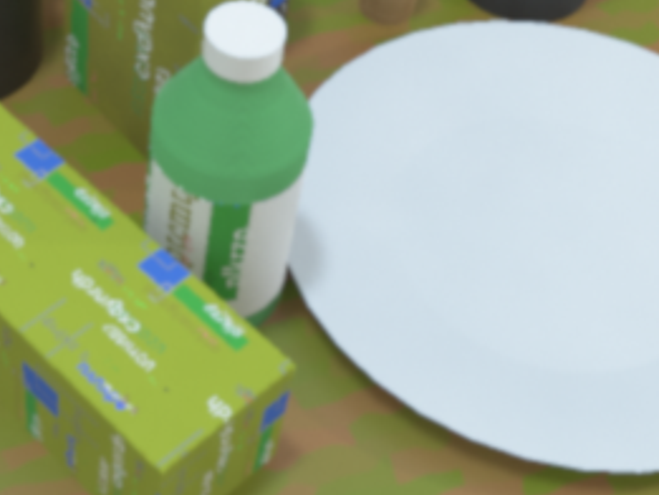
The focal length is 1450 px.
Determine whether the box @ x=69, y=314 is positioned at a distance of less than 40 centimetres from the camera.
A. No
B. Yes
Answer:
A
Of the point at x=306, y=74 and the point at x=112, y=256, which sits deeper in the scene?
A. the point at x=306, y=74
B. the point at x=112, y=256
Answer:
A
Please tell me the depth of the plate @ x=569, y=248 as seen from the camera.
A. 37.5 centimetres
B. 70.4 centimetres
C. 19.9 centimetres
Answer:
B
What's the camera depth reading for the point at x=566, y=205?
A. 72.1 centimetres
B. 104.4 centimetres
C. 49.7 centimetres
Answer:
A
